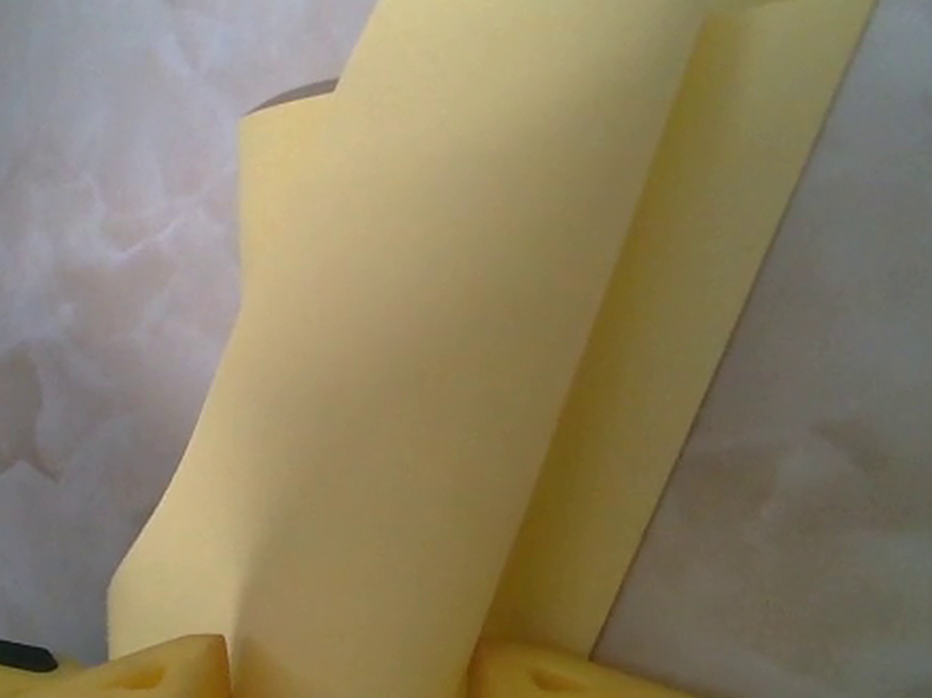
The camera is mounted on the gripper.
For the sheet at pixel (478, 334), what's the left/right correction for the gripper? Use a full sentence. Seen from the wrist camera, the sheet at pixel (478, 334) is offset from the fingertips by 11 mm right.
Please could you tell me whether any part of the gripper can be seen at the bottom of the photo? Yes, its fingertips are visible.
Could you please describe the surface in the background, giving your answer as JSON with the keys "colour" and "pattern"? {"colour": "pale greyish with beige tones", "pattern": "marbled, with cloudy veins and patches"}
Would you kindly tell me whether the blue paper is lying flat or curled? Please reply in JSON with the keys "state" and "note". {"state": "curled", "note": "The paper is yellow, not blue."}
